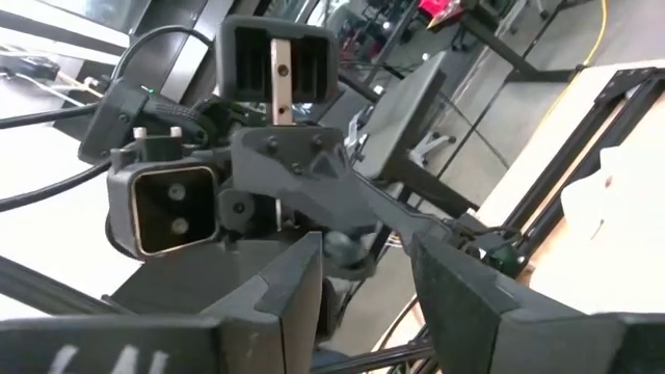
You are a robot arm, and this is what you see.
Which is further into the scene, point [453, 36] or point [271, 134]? Point [453, 36]
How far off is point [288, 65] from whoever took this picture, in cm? 17.1 centimetres
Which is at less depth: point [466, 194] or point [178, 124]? Point [178, 124]
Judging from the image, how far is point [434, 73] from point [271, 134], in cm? 97.7 centimetres
